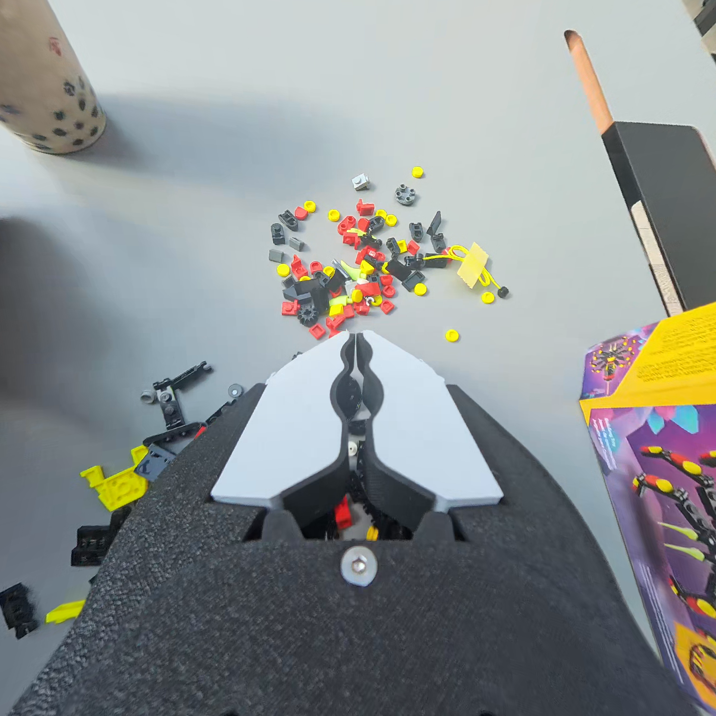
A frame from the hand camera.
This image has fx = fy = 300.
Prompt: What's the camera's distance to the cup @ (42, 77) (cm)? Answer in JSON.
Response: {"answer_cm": 16.2}

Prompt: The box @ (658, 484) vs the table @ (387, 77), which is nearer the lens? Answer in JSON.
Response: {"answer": "box"}

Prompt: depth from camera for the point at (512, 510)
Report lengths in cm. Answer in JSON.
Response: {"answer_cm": 6.2}

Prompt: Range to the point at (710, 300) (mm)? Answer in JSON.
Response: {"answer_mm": 239}

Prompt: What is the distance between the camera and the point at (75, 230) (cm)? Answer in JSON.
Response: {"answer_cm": 18.6}

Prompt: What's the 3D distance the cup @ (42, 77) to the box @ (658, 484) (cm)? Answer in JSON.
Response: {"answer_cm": 39.4}

